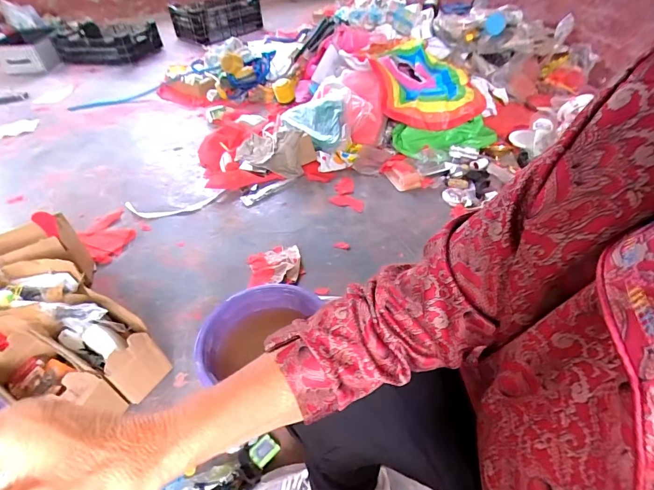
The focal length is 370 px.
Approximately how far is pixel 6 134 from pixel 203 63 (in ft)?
3.356

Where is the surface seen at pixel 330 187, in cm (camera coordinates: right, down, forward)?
(1.1, -21.0, 134.8)

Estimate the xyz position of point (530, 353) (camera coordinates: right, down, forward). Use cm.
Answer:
(11.6, 6.2, 21.1)

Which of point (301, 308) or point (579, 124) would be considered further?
point (301, 308)

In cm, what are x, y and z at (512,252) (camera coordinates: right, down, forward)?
(10.9, 0.4, 21.7)

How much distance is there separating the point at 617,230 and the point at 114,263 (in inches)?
48.44

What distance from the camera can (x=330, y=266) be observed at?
1.070 metres

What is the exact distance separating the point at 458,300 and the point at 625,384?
0.095 metres

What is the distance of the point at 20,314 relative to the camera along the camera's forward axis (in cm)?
77.4

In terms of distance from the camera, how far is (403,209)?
1244mm

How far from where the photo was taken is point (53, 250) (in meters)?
0.934

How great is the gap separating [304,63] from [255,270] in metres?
1.369

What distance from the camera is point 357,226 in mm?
1201

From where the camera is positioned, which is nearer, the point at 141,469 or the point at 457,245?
the point at 141,469

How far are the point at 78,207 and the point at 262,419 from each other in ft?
4.604

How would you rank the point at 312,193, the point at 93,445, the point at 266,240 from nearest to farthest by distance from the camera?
the point at 93,445, the point at 266,240, the point at 312,193

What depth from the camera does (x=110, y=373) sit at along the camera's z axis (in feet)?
2.331

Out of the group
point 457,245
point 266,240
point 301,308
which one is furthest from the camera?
point 266,240

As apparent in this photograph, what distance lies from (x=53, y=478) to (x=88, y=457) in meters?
0.015

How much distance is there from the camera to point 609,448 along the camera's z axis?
0.176 m

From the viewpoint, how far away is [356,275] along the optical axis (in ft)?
3.429

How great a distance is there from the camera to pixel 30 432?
0.184 m
